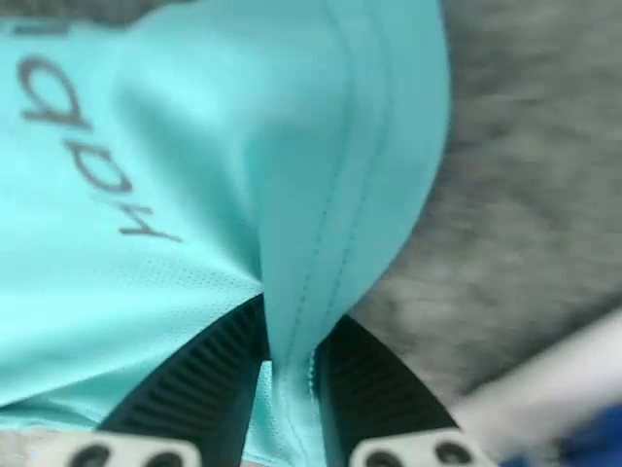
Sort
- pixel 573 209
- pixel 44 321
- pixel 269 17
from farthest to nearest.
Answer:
pixel 44 321 → pixel 573 209 → pixel 269 17

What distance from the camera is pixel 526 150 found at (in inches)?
3.85

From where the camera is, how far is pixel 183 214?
0.10 m

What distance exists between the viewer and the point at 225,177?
9.8 cm

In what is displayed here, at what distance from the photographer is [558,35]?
0.08m

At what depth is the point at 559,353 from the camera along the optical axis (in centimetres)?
12.7

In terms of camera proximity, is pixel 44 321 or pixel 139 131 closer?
pixel 139 131

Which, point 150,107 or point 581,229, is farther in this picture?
point 581,229

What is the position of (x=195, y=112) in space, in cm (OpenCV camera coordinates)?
(-2.5, -2.5, 8.9)

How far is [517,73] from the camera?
0.09m

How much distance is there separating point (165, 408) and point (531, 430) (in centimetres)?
11.2

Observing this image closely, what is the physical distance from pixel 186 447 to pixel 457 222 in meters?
0.08

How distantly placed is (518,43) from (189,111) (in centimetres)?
6.6

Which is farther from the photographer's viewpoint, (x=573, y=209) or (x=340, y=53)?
(x=573, y=209)

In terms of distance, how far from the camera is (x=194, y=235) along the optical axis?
10.8cm

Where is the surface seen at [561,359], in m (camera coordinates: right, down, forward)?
(0.069, 0.036, 0.126)

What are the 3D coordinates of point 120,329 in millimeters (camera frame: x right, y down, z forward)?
(-60, 28, 131)

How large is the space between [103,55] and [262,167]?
1.45 inches

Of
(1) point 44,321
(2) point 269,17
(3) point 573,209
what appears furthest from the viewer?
(1) point 44,321

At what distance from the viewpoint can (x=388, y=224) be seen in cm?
10.5

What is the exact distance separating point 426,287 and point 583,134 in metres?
0.05

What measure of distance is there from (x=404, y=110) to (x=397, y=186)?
1.7cm

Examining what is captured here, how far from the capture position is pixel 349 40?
0.08 metres
